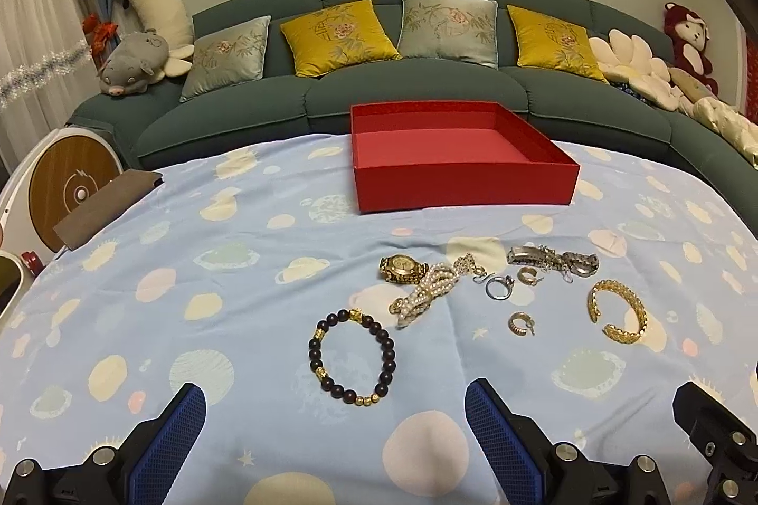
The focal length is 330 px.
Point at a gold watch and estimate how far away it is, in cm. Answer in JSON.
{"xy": [401, 268], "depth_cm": 23.8}
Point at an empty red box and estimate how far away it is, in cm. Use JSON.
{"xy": [462, 181], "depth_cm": 27.6}
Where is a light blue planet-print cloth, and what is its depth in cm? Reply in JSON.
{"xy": [229, 310], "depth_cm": 24.6}
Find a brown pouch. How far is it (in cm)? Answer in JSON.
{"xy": [106, 207], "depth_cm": 43.6}
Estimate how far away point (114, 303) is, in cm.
27.9
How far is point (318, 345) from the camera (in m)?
0.213
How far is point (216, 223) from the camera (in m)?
0.338
